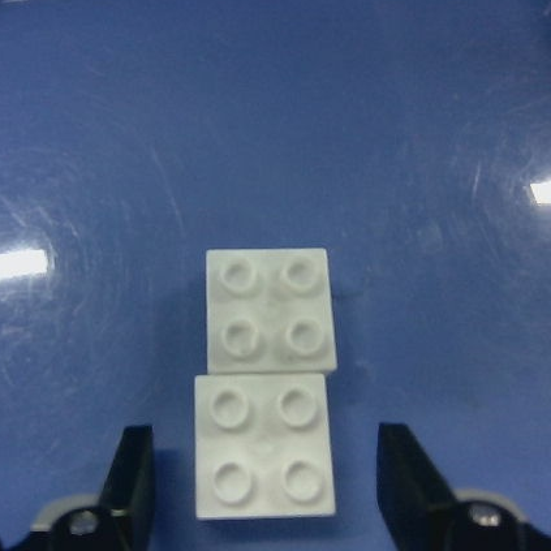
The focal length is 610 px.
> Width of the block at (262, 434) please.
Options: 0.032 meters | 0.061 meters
0.032 meters
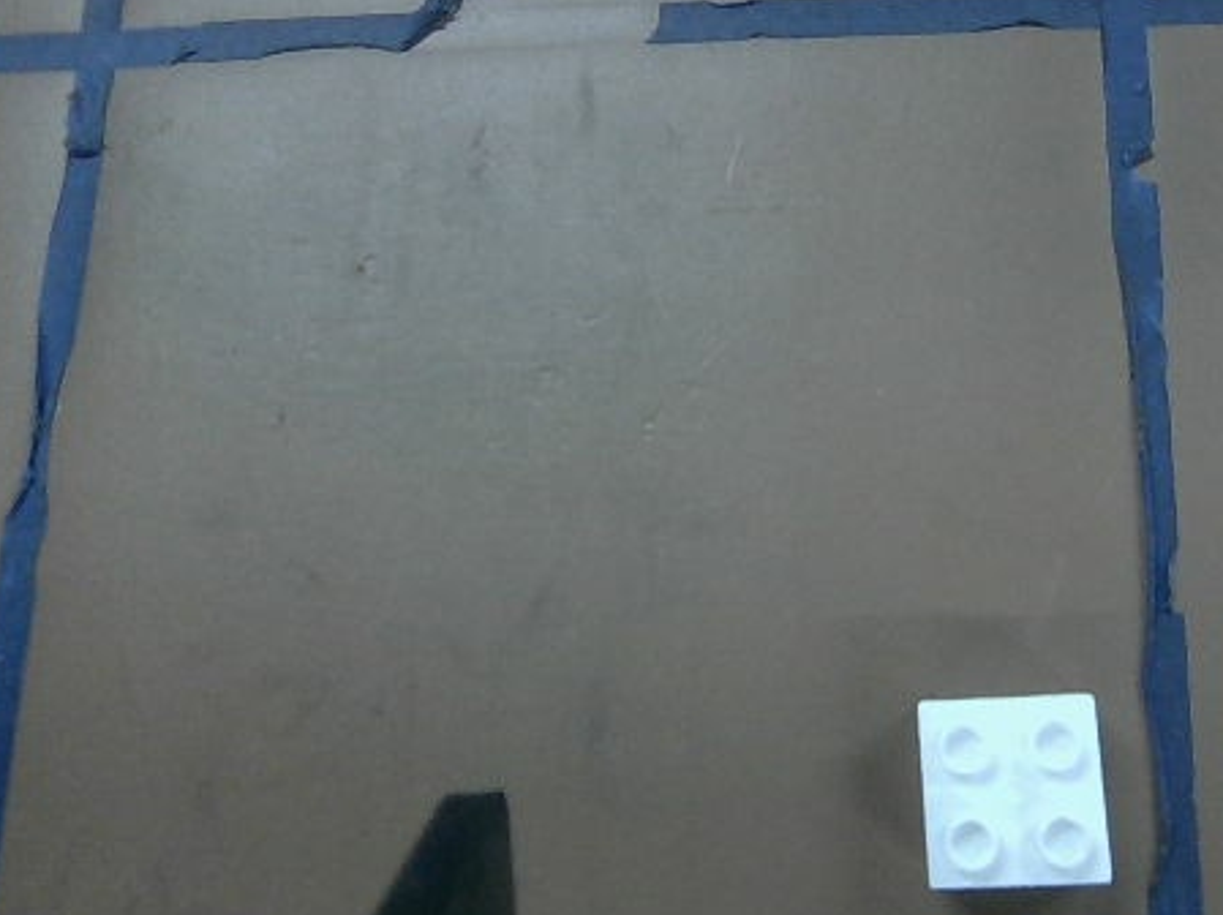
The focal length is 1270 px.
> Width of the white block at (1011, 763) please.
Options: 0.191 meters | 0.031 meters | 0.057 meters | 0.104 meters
0.031 meters
